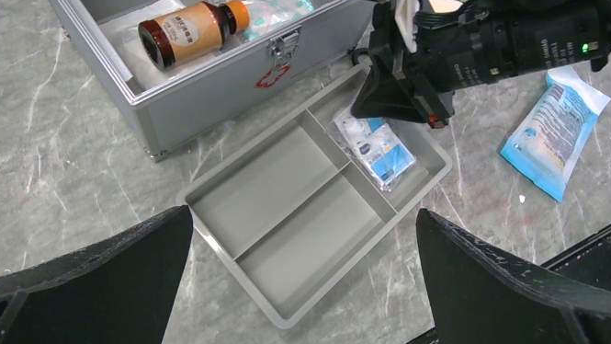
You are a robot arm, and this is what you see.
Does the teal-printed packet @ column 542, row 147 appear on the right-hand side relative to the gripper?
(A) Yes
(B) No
(A) Yes
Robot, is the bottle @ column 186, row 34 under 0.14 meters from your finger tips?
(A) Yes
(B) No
(B) No
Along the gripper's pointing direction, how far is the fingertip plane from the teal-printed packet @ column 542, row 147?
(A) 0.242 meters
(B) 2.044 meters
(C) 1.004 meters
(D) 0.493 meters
(A) 0.242 meters
